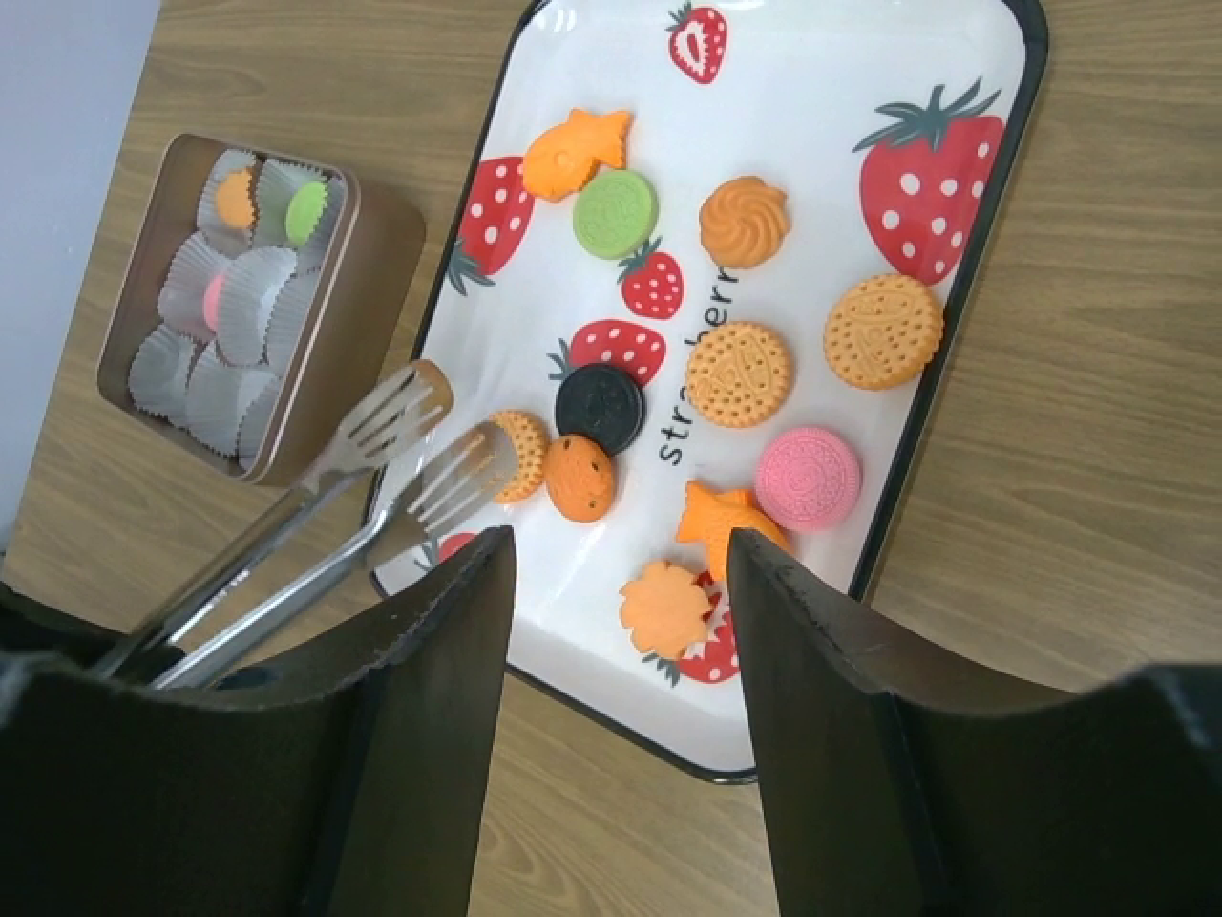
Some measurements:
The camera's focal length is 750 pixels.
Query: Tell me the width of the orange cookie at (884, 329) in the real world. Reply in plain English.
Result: It's about 0.045 meters across.
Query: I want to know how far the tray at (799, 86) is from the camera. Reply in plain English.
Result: Approximately 0.336 meters.
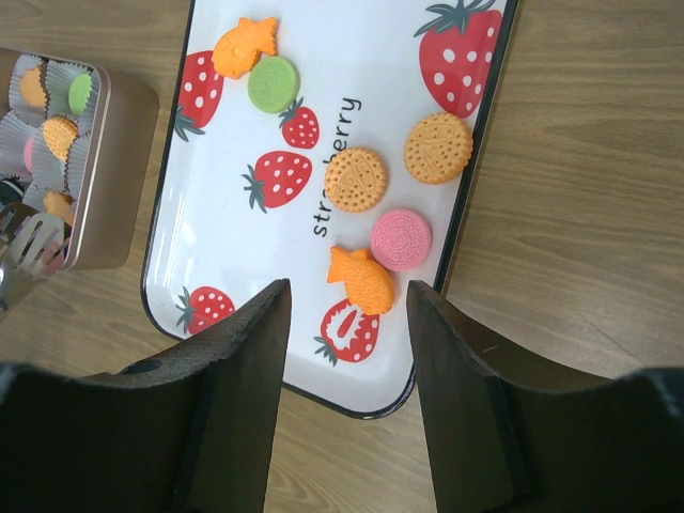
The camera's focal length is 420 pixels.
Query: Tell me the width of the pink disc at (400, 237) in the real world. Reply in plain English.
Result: It's about 0.043 meters across.
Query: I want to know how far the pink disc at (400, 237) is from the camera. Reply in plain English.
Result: Approximately 0.293 meters.
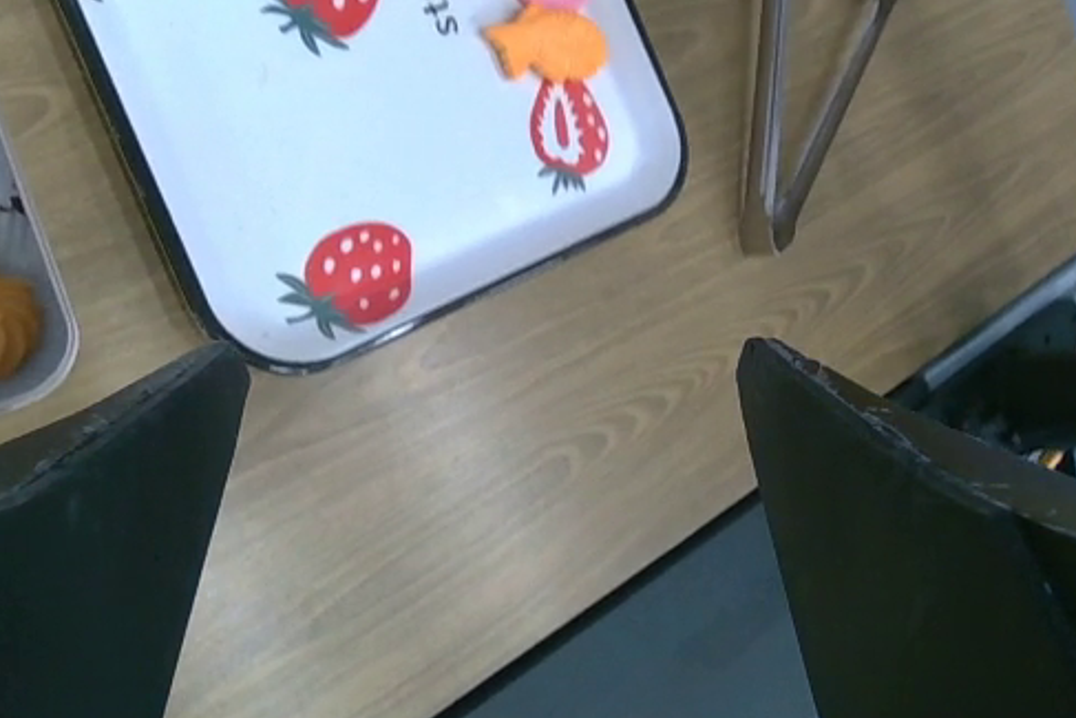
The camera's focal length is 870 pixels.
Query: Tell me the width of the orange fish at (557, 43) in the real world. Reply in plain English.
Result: It's about 0.035 meters across.
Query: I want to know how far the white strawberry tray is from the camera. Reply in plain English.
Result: Approximately 0.386 meters.
